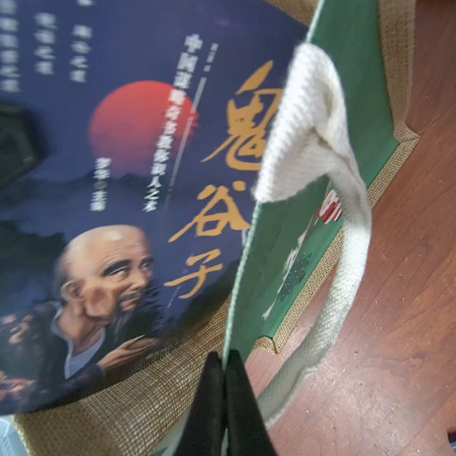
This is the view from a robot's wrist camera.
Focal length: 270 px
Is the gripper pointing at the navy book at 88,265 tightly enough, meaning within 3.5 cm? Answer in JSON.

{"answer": false}

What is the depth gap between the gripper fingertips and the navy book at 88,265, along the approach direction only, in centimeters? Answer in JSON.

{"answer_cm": 5}

